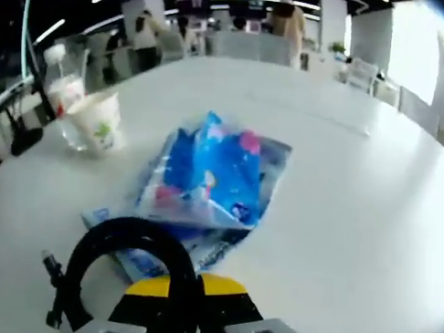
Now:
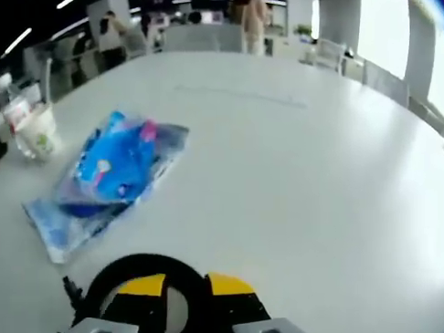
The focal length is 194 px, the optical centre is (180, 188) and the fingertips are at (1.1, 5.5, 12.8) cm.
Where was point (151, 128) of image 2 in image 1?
[253, 139]
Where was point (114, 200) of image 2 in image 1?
[231, 224]
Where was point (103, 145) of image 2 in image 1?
[204, 151]
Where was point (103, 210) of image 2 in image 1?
[208, 233]
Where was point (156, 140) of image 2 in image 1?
[260, 154]
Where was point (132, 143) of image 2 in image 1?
[234, 154]
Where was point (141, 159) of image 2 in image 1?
[249, 175]
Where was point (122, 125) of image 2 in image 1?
[218, 130]
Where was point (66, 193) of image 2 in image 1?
[154, 208]
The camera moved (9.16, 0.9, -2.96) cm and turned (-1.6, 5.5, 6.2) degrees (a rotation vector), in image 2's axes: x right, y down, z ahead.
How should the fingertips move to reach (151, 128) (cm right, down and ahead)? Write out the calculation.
In image 1: (253, 139)
Lens distortion: too large to triangulate
Depth by eye ≈ 23.5 cm
Right of the camera ≈ -3.7 cm
Down from the camera ≈ -7.7 cm
From the fingertips = (right, down, depth) - fingertips = (-3.7, -7.7, 23.5) - (1.1, 5.5, 12.8) = (-4.8, -13.2, 10.7) cm
Between the fingers? no
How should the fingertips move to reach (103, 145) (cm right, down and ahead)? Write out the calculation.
In image 1: (204, 151)
Lens distortion: too large to triangulate
Depth by eye ≈ 21.3 cm
Right of the camera ≈ -9.1 cm
Down from the camera ≈ -5.1 cm
From the fingertips = (right, down, depth) - fingertips = (-9.1, -5.1, 21.3) - (1.1, 5.5, 12.8) = (-10.2, -10.6, 8.5) cm
Between the fingers? no
